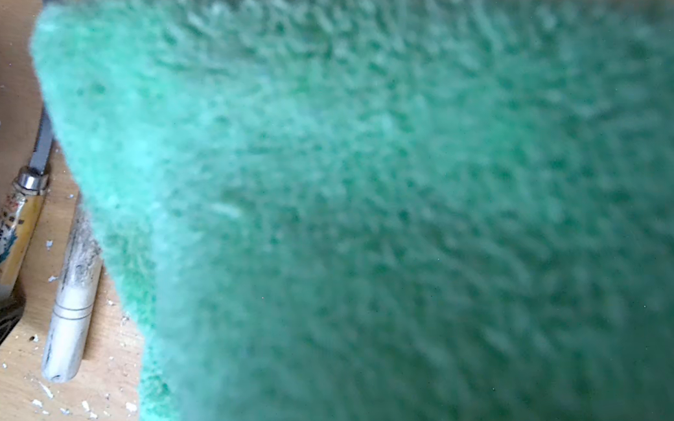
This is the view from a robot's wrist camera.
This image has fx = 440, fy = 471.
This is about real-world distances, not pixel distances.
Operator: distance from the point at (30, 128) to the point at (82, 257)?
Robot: roughly 9.4 cm
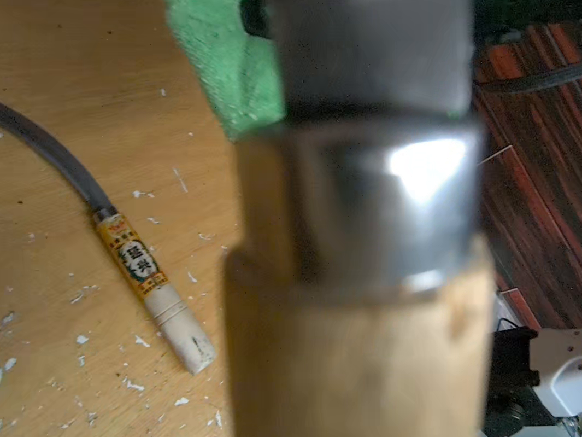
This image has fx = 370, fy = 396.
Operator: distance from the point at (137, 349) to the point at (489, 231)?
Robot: roughly 57.0 cm
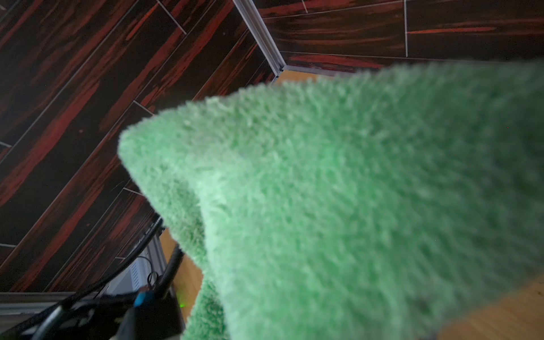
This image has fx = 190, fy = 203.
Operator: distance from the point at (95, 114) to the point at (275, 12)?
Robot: roughly 55.4 cm
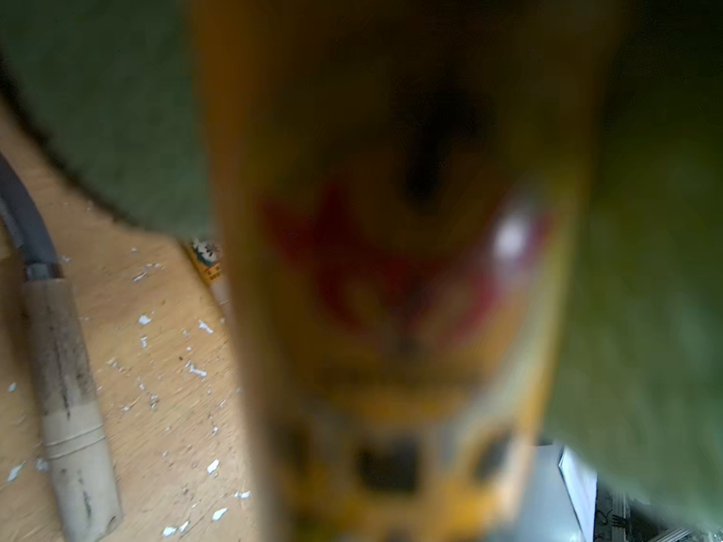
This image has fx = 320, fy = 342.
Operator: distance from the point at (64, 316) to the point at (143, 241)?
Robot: roughly 6.4 cm
